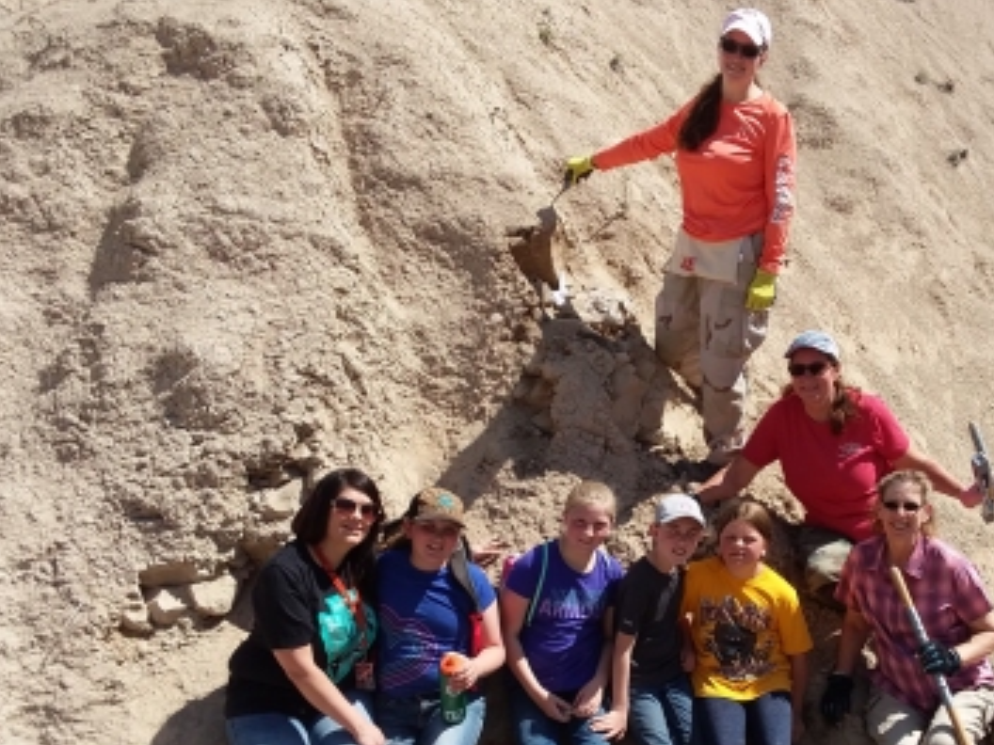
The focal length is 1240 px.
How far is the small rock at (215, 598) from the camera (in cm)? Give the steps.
Endpoints: (187, 593), (238, 593)
True size ≈ 20.8 cm
Size in the image = 238 - 187 = 51 px
Depth = focal length * true size / size in the image = 1240 * 20.8 / 51 = 505.7 cm
